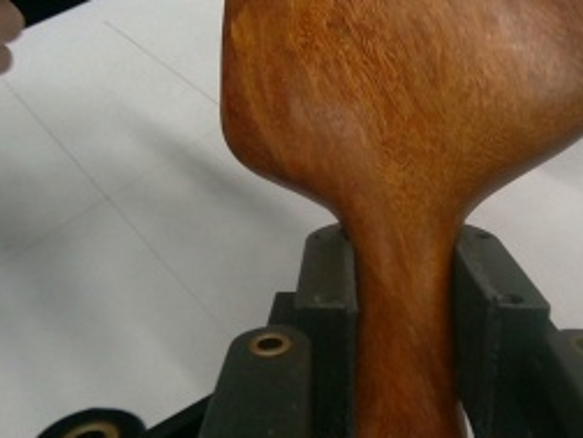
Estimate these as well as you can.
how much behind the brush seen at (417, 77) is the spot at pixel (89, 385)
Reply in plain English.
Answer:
Relative to the camera, the spot at pixel (89, 385) is deeper than the brush seen at (417, 77) by 146 millimeters.
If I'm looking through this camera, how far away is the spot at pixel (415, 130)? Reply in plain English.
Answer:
The range from the camera to the spot at pixel (415, 130) is 83 millimeters.
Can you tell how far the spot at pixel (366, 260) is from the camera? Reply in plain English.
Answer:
The distance from the camera to the spot at pixel (366, 260) is 82 millimeters.
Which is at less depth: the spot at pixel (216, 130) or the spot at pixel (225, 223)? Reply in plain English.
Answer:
Depth-wise, of the spot at pixel (216, 130) and the spot at pixel (225, 223), the nearer is the spot at pixel (225, 223).
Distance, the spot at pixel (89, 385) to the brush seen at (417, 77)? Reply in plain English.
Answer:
The distance of the spot at pixel (89, 385) from the brush seen at (417, 77) is about 206 millimeters.
